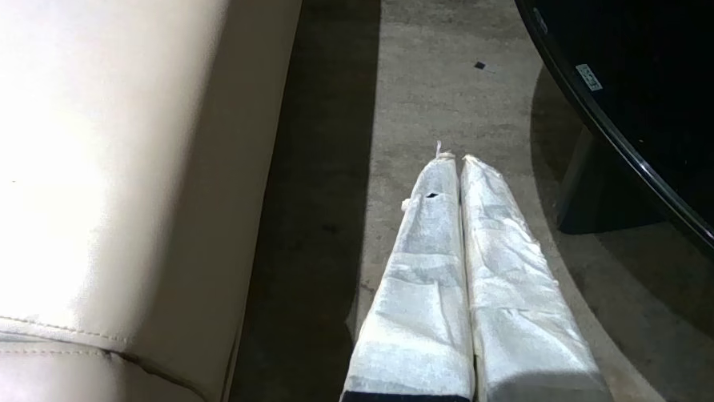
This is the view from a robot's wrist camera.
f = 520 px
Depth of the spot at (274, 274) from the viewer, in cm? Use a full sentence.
Relative to the camera, the spot at (274, 274) sits at a depth of 75.8 centimeters.
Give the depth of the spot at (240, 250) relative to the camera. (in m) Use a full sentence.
Measured from the camera, the spot at (240, 250) is 0.520 meters away.
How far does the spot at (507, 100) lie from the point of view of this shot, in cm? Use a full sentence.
The spot at (507, 100) appears at a camera distance of 90.1 centimeters.
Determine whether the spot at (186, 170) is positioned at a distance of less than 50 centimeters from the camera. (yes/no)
yes
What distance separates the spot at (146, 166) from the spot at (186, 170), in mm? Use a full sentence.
From the spot at (146, 166) to the spot at (186, 170) it is 25 millimeters.
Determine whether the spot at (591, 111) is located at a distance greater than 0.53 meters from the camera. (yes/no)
no
